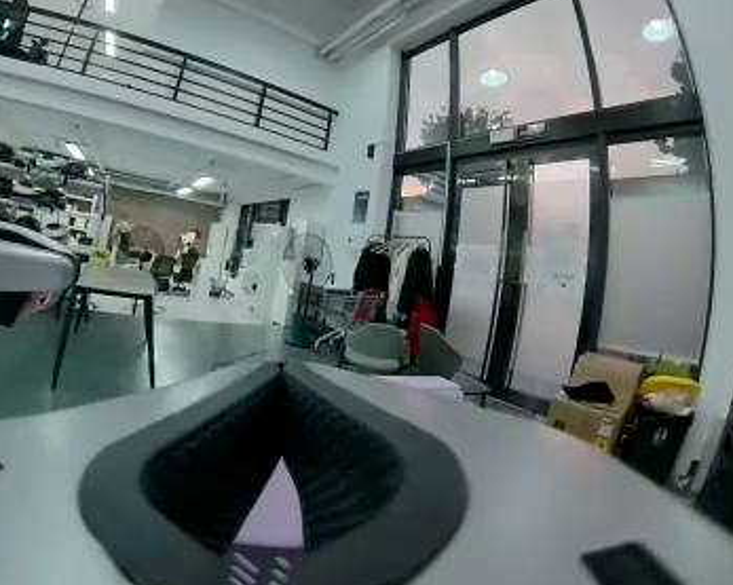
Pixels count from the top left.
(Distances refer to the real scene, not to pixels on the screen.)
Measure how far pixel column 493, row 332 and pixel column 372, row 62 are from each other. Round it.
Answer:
Roughly 431 centimetres.
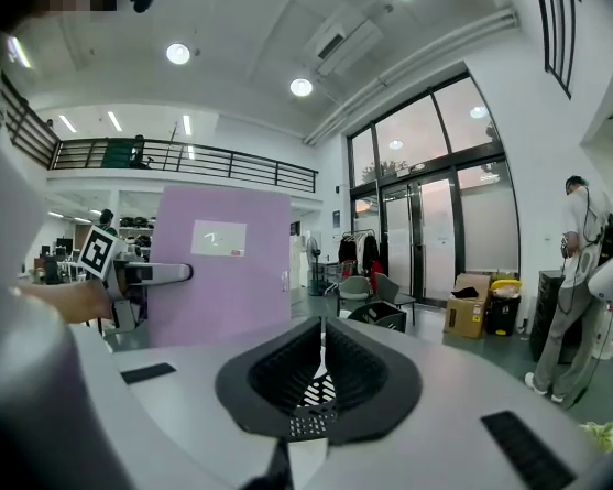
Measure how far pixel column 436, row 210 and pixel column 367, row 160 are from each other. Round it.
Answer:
Roughly 234 centimetres.
